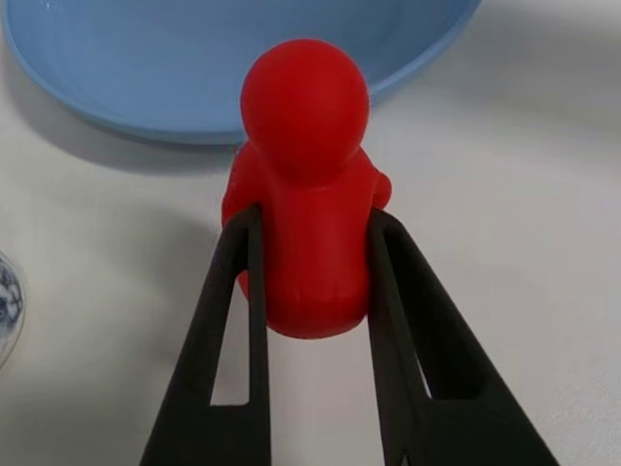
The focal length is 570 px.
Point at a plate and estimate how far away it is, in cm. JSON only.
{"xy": [148, 7], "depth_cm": 25.5}
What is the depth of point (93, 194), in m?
0.21
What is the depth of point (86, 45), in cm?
24.0
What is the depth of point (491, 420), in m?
0.07
